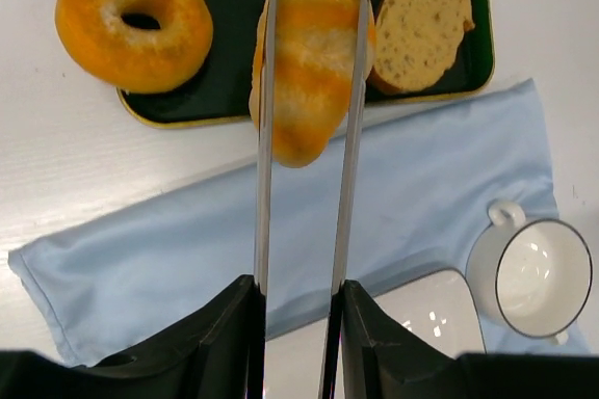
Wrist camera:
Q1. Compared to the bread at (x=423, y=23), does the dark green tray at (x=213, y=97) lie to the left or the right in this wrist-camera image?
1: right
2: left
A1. 2

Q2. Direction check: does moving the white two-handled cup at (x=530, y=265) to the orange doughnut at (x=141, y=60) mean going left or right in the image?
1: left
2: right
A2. 1

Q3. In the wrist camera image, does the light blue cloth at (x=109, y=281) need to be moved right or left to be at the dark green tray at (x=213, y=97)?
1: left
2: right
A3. 2

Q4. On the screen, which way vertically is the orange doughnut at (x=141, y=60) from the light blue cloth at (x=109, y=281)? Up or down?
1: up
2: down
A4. 1

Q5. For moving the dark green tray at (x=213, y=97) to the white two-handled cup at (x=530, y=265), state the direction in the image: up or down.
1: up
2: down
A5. 2

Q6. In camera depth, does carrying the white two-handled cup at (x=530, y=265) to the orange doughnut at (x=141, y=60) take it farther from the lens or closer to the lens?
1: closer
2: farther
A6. 1

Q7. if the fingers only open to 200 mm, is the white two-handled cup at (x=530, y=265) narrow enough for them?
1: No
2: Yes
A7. 2

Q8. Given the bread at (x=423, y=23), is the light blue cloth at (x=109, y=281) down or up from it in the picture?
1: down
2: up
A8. 1

